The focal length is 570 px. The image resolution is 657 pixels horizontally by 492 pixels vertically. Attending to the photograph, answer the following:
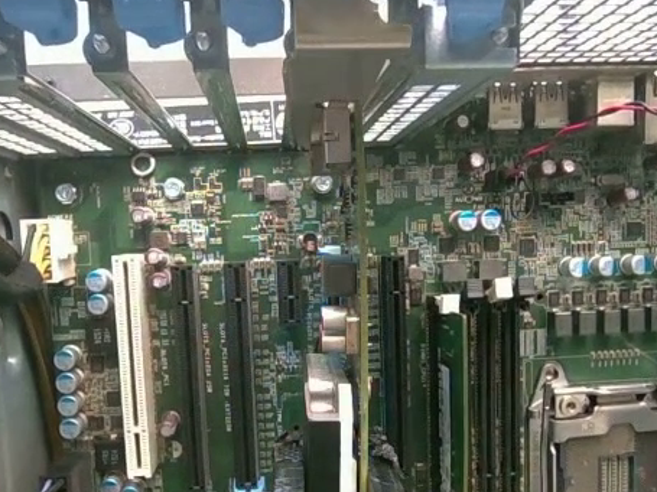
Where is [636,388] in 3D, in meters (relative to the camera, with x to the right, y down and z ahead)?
(0.129, 0.060, 0.239)

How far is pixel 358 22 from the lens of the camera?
0.387 ft

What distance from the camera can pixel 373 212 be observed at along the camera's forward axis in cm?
23.1

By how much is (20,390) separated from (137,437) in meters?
0.047

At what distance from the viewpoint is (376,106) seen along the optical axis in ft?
0.514

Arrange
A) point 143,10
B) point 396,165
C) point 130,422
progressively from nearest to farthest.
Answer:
point 143,10 < point 130,422 < point 396,165

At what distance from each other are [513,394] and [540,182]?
87mm

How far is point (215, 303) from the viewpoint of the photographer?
0.225m

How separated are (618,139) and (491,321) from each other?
87 mm

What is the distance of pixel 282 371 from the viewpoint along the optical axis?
22.7cm

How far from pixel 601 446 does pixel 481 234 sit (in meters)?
0.104

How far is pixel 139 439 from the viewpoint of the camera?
0.695 feet

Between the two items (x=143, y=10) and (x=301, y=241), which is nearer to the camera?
(x=143, y=10)

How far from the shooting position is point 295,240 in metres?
0.228

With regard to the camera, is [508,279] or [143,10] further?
[508,279]

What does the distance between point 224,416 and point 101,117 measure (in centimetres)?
12.5

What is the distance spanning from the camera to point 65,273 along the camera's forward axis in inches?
8.17

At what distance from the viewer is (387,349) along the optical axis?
228 millimetres

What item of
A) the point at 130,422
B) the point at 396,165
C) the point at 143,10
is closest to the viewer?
the point at 143,10

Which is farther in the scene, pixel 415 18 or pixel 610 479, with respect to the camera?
pixel 610 479

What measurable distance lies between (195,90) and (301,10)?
12.1 centimetres

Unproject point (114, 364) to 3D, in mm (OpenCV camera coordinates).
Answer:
(-85, 47, 220)

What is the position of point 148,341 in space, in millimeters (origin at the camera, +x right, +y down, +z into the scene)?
(-71, 38, 219)
